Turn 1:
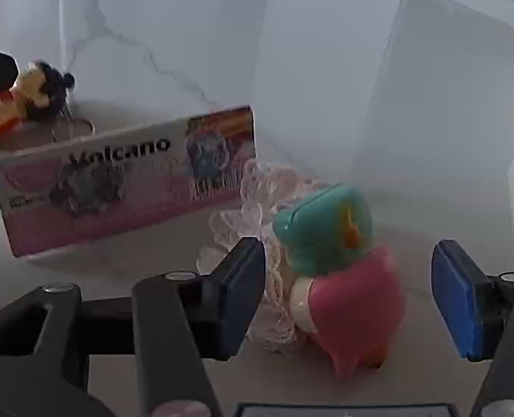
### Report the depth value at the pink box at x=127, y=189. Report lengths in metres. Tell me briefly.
Roughly 0.234m.

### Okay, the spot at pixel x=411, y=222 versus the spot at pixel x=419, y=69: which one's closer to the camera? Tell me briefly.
The spot at pixel x=411, y=222.

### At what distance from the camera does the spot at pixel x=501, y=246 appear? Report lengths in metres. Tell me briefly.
The spot at pixel x=501, y=246 sits about 0.265m away.

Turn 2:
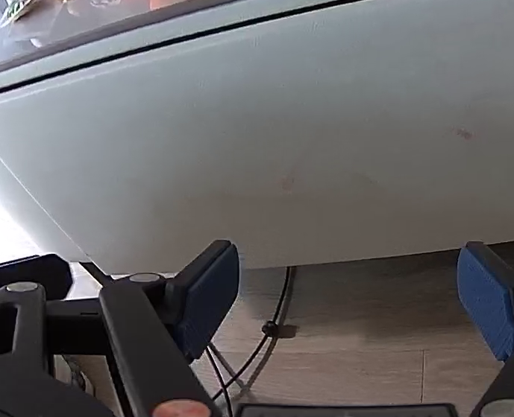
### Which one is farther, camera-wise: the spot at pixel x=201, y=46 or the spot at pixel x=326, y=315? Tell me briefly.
I think the spot at pixel x=326, y=315.

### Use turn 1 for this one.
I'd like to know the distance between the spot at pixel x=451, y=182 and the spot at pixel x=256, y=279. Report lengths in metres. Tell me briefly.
They're about 0.205m apart.

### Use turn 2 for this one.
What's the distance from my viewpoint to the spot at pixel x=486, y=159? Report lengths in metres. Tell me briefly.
It's about 0.324m away.

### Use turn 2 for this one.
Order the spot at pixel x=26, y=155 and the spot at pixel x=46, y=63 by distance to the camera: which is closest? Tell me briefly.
The spot at pixel x=46, y=63 is closest.

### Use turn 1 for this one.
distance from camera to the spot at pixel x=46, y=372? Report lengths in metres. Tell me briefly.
About 0.069m from the camera.

